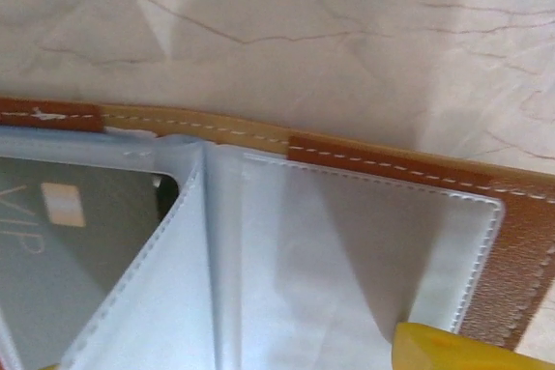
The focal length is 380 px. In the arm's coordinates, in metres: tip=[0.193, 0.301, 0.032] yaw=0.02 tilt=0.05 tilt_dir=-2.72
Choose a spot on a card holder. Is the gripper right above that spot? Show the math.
Card holder: pixel (534, 238)
Going straight down, the gripper lands at: (294, 317)
Error right in the image ≈ 0.054 m
Error up in the image ≈ 0.027 m
Image right, in the arm's axes = (cos(yaw), sin(yaw)) = (cos(0.02), sin(0.02)) = (1.000, 0.020)
Image up, in the arm's axes = (-sin(yaw), cos(yaw)) = (-0.020, 1.000)
Move = error right × image right + error up × image up = 0.054 × (1.000, 0.020) + 0.027 × (-0.020, 1.000) = (0.053, 0.028) m
Goal = tip + move = (0.193, 0.301) + (0.053, 0.028) = (0.246, 0.329) m
Distance to move = √(0.053² + 0.028²) = 0.060 m
Lined up (within 0.02 m)? 0.060 ≥ 0.02, so no
